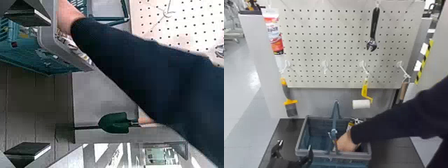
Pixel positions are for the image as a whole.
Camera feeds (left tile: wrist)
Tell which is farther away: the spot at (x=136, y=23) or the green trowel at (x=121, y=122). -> The spot at (x=136, y=23)
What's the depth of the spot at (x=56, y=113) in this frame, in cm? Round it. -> Approx. 51 cm
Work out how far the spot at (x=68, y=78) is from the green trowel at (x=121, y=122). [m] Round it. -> Approx. 0.29 m
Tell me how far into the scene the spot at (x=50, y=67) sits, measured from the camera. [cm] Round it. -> Approx. 43 cm
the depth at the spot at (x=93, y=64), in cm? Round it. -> Approx. 44 cm
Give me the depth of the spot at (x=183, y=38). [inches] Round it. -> Approx. 19 in
